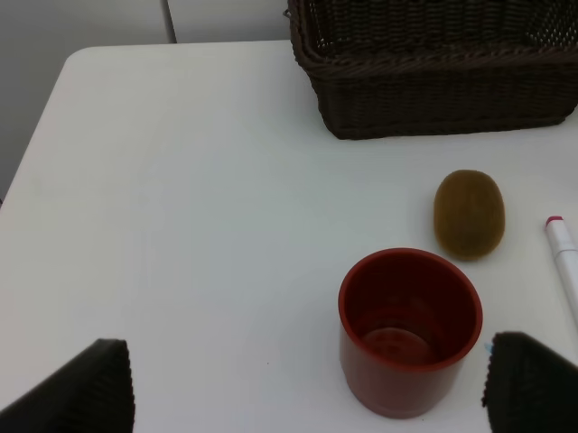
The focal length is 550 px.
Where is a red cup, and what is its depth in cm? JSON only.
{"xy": [411, 335], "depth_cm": 39.9}
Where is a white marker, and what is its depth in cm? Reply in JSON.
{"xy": [564, 262], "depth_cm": 42.8}
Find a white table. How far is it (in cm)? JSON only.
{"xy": [181, 199], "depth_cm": 50.9}
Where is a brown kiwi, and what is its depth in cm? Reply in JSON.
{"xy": [469, 216], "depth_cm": 43.8}
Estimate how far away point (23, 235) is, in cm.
48.4
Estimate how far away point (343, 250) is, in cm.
46.7
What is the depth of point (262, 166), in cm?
53.5
